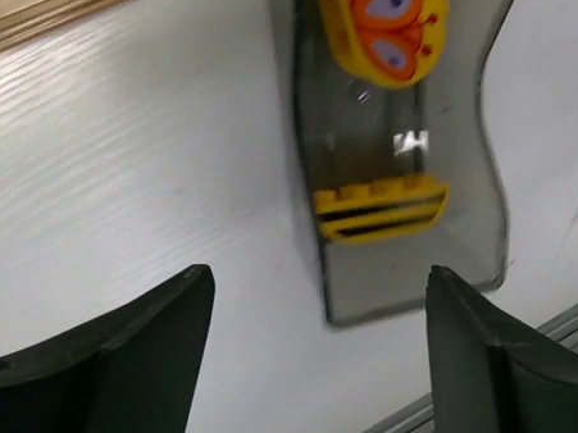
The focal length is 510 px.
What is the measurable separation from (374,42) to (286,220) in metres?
0.095

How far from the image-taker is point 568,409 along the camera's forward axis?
1.90 inches

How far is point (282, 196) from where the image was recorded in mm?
240

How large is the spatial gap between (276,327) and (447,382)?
169 millimetres

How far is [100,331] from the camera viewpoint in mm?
98

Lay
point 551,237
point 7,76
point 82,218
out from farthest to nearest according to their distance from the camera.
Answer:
point 551,237 > point 82,218 > point 7,76

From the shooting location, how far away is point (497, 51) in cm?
23.7

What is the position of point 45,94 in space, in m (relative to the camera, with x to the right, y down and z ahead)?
(-0.094, -0.047, 0.202)

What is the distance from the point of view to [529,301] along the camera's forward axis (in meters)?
0.303

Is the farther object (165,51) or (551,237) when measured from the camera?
(551,237)

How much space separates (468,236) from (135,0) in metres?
0.199

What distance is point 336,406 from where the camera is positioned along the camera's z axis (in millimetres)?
298

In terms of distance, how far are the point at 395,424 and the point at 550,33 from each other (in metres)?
0.245

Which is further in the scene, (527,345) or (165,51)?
(165,51)

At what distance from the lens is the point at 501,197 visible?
0.882 ft

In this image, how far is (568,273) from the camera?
0.302 meters

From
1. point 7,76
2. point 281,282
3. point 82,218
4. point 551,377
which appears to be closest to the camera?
point 551,377

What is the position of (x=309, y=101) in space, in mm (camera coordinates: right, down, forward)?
(9, -51, 224)

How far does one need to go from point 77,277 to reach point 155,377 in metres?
0.140

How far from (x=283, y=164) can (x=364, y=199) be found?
4.2cm

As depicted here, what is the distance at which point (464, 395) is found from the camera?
0.090 metres

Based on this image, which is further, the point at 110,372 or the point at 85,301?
the point at 85,301

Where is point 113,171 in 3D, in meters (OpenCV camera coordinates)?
(-0.074, -0.019, 0.219)
